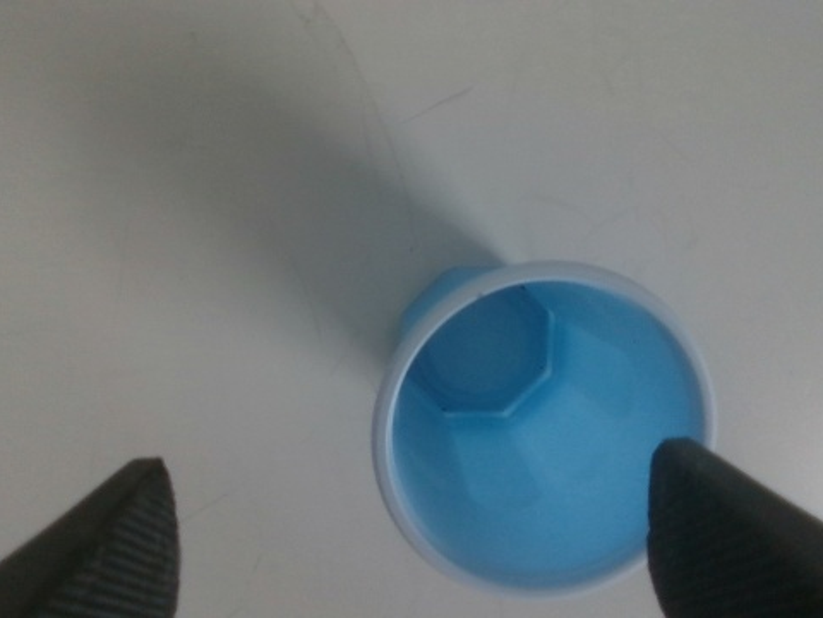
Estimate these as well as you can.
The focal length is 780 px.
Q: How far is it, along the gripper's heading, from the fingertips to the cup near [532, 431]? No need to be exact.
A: Approx. 9 centimeters.
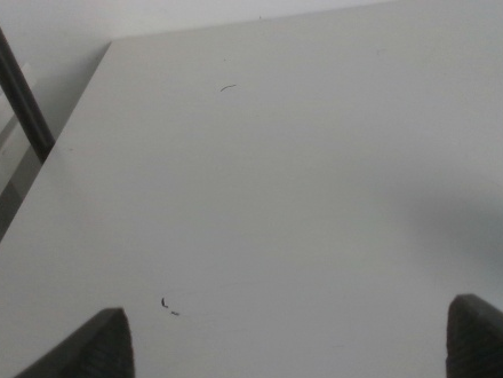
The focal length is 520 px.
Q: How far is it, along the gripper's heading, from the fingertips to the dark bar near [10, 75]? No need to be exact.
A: Approx. 32 centimeters.
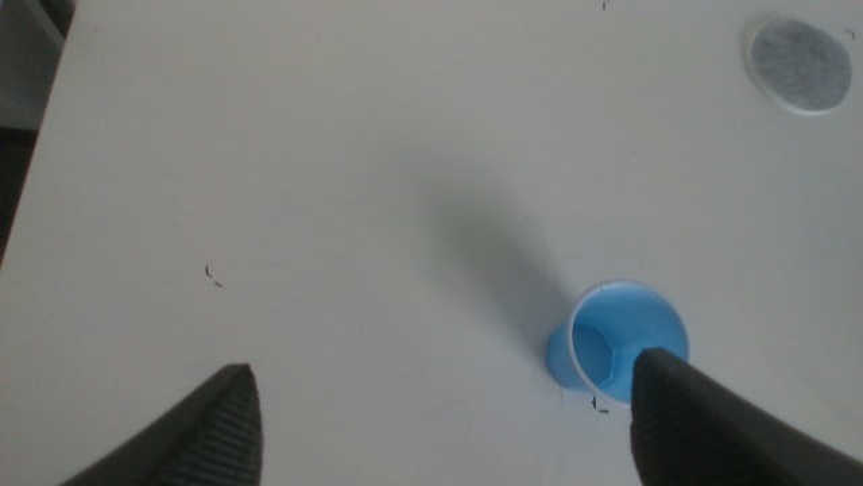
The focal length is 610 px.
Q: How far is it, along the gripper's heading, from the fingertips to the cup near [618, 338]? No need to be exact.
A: Approx. 24 centimeters.
